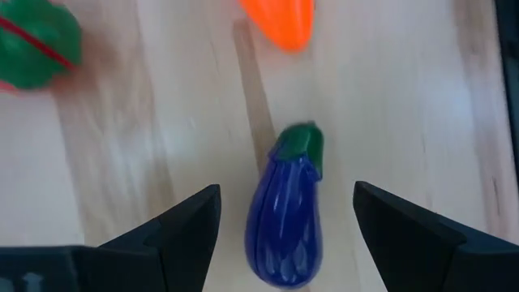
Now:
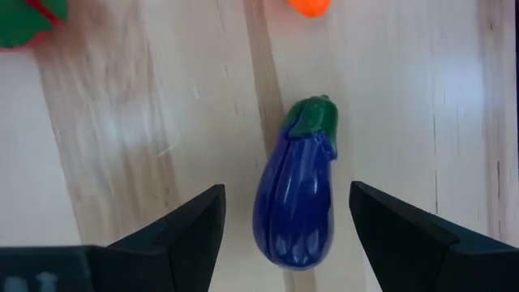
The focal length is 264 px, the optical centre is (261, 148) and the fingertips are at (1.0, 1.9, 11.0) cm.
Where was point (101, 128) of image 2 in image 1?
[108, 154]
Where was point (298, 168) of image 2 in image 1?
[285, 188]
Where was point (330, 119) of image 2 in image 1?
[315, 143]
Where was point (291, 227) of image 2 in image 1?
[279, 246]
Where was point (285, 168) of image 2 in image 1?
[271, 188]
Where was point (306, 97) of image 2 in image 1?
[293, 122]
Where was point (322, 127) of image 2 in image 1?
[305, 149]
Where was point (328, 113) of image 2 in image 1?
[312, 137]
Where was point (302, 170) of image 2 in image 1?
[288, 190]
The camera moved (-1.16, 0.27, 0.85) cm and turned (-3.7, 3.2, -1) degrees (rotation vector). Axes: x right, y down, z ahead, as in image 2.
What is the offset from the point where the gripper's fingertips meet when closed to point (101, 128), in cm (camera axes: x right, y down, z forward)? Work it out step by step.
In image 1: (108, 154)
Lens distortion: small
With the camera's turn undone = (108, 154) rotated by (3.7, -3.2, 1) degrees = (88, 134)
Shift in x = 88 - 101 = -13 px
Pixels from centre = 88 - 261 = -173 px
Depth = (focal length * move right - pixels from centre * move ahead) / shift = (264 * (-1.16) - (-173) * 0.85) / (-13) = (-306.24 - (-147.05)) / (-13) = -159.19 / (-13) = 12.2 cm
Right of the camera = (x - centre x) * depth / focal length = (101 - 261) * 12.2 / 264 = -7.4 cm
Down from the camera = (y - centre y) * depth / focal length = (128 - 148) * 12.2 / 264 = -0.9 cm
Offset = (right, down, depth) - fingertips = (-7.4, -0.9, 12.2) - (1.0, 1.9, 11.0) = (-8.4, -2.8, 1.2) cm
Between the fingers? no
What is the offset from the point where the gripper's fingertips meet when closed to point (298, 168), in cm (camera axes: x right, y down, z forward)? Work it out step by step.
In image 1: (285, 188)
Lens distortion: small
With the camera's turn undone = (285, 188) rotated by (3.7, -3.2, 1) degrees = (270, 171)
Shift in x = 270 - 298 = -28 px
Pixels from centre = 270 - 261 = 9 px
Depth = (focal length * move right - pixels from centre * move ahead) / shift = (264 * (-1.16) - 9 * 0.85) / (-28) = (-306.24 - 7.65) / (-28) = -313.89 / (-28) = 11.2 cm
Right of the camera = (x - centre x) * depth / focal length = (298 - 261) * 11.2 / 264 = 1.6 cm
Down from the camera = (y - centre y) * depth / focal length = (168 - 148) * 11.2 / 264 = 0.8 cm
Offset = (right, down, depth) - fingertips = (1.6, 0.8, 11.2) - (1.0, 1.9, 11.0) = (0.6, -1.1, 0.2) cm
Between the fingers? maybe
